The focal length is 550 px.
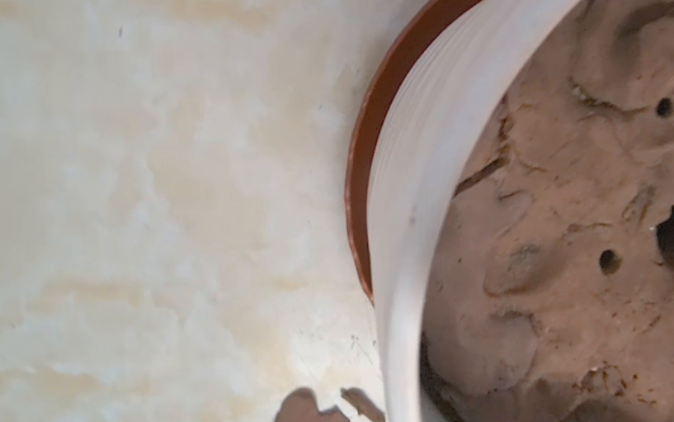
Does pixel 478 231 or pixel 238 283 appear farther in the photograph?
pixel 238 283

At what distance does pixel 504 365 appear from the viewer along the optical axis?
181 millimetres

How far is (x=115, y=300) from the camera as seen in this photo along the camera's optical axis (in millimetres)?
300

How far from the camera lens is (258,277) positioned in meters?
0.297

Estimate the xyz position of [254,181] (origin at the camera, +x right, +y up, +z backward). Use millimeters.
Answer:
(-40, 14, -284)

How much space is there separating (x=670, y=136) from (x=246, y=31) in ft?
0.615

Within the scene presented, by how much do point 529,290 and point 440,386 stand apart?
1.69 inches

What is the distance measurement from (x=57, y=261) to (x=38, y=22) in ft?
0.361

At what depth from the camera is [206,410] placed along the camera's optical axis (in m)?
0.317

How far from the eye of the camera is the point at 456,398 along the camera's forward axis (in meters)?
0.186

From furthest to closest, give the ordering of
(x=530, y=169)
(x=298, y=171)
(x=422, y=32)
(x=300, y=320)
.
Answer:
(x=300, y=320)
(x=298, y=171)
(x=422, y=32)
(x=530, y=169)

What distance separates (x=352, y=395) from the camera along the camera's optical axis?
31.5 cm

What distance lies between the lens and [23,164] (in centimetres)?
28.2

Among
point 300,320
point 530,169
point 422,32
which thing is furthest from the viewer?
point 300,320

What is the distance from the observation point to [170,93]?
27.3 centimetres

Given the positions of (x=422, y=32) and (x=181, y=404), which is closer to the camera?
(x=422, y=32)

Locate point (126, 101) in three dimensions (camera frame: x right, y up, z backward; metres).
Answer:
(-0.100, 0.049, -0.273)

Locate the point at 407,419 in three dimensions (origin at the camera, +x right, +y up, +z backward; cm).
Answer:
(1.7, -4.4, -12.6)

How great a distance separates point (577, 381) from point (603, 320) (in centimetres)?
2.2

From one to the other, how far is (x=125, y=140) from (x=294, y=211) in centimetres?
8.9

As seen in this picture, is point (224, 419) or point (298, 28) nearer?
point (298, 28)

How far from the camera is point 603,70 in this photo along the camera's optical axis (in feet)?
0.510

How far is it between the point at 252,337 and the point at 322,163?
0.098 meters
